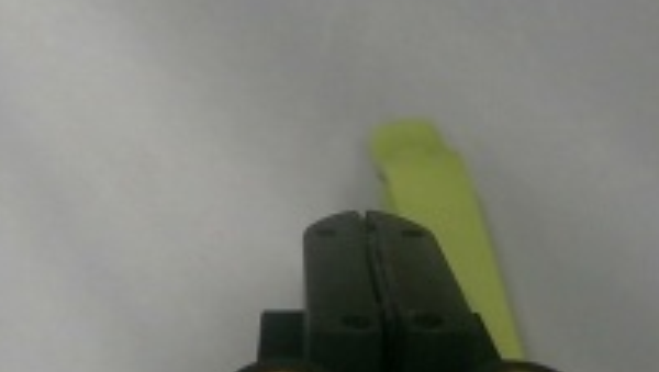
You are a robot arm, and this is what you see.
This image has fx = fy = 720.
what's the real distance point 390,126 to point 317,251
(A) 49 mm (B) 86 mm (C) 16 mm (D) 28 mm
A
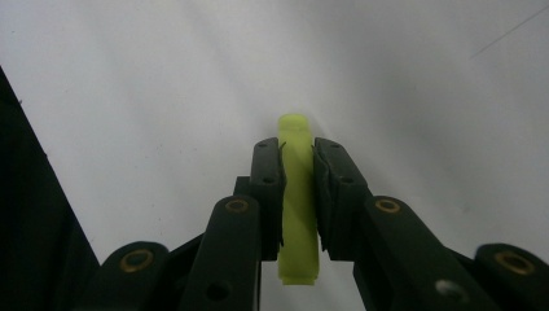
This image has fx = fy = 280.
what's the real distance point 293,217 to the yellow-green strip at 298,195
7 mm
